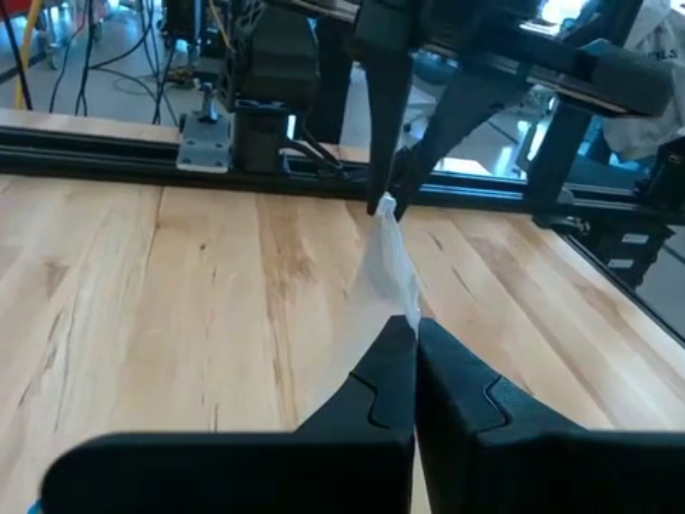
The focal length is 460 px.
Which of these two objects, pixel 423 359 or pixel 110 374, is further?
pixel 110 374

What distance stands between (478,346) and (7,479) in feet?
0.951

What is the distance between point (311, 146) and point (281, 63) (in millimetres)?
129

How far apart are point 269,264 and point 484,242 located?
0.244 meters

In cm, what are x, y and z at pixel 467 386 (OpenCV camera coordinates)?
(1.9, 1.9, 6.8)

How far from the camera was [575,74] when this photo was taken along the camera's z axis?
181mm

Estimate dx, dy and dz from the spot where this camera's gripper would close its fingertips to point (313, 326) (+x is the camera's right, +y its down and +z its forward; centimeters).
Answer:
(-3.7, 3.0, 22.9)

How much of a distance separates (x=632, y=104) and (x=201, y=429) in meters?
0.255

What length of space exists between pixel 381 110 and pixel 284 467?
185mm

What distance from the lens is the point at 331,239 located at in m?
0.450

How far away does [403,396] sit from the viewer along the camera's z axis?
0.066m

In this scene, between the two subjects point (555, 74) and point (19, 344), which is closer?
point (555, 74)

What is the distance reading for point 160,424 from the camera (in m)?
0.249

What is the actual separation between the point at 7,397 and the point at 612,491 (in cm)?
29.6

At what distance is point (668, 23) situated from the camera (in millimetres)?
1663

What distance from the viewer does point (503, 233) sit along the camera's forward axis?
528 mm

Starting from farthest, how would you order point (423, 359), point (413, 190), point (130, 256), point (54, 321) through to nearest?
point (130, 256) → point (54, 321) → point (413, 190) → point (423, 359)

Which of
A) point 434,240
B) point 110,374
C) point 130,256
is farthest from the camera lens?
point 434,240

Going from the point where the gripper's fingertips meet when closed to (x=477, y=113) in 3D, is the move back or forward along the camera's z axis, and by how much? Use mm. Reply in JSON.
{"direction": "forward", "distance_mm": 86}

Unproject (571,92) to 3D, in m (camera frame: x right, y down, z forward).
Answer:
(0.095, -0.068, 0.186)

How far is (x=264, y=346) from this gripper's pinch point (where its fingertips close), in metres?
0.218

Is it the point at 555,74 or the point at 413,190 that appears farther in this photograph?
the point at 413,190

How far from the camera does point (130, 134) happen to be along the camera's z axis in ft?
1.790

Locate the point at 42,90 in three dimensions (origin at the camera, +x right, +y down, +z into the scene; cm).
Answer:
(-168.8, -93.7, 269.6)

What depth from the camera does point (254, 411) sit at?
267 millimetres

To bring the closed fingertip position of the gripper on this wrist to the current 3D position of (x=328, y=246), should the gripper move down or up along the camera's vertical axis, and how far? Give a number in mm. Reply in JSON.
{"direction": "up", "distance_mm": 30}

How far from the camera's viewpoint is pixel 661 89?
0.562ft
